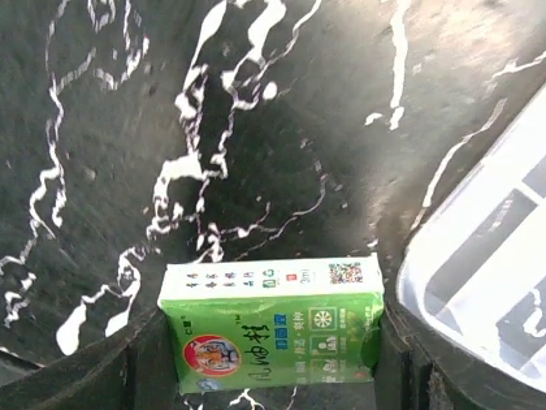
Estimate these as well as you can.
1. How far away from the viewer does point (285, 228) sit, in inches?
The camera is 7.4 inches from point (285, 228).
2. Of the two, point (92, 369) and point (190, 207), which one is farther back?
Point (190, 207) is the more distant one.
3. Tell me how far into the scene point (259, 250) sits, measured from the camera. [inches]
Maybe 7.5 inches.
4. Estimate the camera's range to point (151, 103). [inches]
About 6.8 inches from the camera.
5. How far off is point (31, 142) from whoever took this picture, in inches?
I'd estimate 7.1 inches.
